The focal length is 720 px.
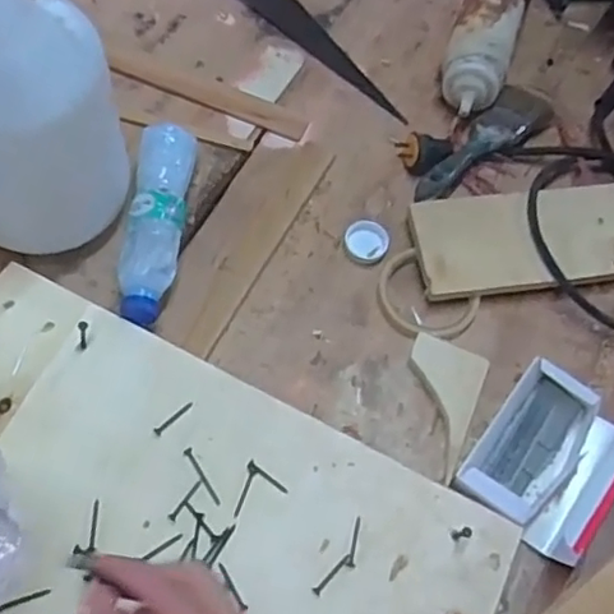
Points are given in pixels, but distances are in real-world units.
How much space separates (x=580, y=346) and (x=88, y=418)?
1.419 ft

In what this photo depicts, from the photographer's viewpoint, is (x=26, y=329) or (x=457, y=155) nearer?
(x=26, y=329)

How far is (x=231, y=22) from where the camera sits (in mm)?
777

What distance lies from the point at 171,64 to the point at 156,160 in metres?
0.159

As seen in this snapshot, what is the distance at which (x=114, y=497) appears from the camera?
0.548m

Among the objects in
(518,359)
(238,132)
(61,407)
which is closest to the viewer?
(61,407)

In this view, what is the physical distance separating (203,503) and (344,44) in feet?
1.661

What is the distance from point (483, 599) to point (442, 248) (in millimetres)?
297

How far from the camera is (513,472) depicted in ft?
1.956

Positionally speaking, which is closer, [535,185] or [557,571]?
[557,571]

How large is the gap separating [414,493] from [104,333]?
0.922 feet

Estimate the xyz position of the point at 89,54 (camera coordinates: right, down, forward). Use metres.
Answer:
(-0.158, -0.184, 0.521)

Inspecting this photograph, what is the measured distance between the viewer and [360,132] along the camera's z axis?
73.6 centimetres

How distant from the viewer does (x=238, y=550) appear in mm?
541

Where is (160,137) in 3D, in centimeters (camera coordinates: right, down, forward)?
(-13.3, -15.4, 65.1)

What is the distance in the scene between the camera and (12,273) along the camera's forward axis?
2.020 feet

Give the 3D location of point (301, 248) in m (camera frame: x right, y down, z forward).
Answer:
(-0.005, -0.055, 0.676)

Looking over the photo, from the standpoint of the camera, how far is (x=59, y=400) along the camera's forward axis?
571mm

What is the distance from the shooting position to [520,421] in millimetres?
610

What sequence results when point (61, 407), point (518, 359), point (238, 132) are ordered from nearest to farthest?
point (61, 407), point (518, 359), point (238, 132)

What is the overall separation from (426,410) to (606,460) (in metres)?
0.147

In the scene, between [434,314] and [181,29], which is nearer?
[434,314]

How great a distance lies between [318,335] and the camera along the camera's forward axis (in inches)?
25.35
